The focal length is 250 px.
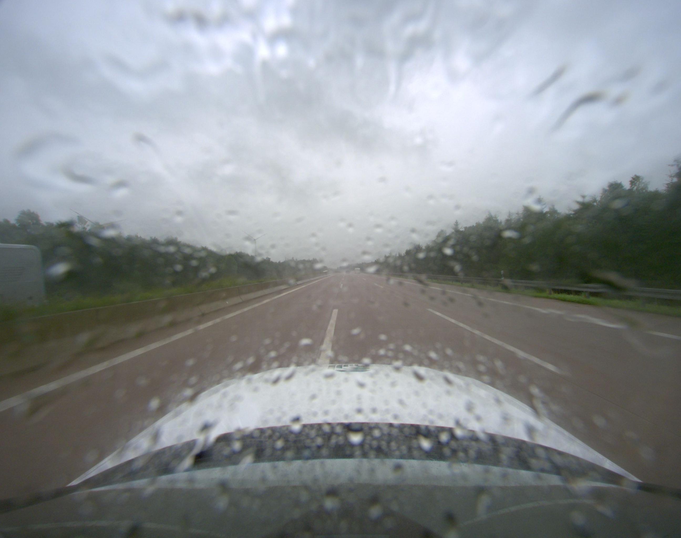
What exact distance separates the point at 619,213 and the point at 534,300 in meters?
22.7

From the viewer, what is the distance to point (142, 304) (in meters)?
6.49

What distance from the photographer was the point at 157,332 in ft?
21.4

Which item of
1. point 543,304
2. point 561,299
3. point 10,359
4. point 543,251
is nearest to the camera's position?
point 10,359

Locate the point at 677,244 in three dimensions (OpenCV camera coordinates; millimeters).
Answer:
(25691, -1718, 19678)

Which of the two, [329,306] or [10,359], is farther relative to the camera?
[329,306]

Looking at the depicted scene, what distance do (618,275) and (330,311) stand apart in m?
29.5

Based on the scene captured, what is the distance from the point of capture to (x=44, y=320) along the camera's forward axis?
4.37 metres

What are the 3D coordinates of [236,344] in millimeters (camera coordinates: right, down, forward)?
(-2308, 1622, 5426)

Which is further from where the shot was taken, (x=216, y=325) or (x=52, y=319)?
(x=216, y=325)

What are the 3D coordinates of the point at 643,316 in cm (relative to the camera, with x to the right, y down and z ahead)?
(875, 144, 749)

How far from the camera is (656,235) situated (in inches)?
823

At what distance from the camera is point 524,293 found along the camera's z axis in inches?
556

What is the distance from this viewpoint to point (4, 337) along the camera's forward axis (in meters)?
3.84

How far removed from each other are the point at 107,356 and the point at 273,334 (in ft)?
9.86

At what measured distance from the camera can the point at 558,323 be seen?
6.82 meters

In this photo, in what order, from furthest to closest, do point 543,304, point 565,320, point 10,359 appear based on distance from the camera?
1. point 543,304
2. point 565,320
3. point 10,359

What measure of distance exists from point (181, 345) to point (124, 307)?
2060mm

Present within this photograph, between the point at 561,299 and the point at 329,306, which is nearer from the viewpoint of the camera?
the point at 329,306

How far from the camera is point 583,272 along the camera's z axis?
3222cm

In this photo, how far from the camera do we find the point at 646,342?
5.00 metres

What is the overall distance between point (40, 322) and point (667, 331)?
41.2ft

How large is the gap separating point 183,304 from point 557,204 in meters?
49.3
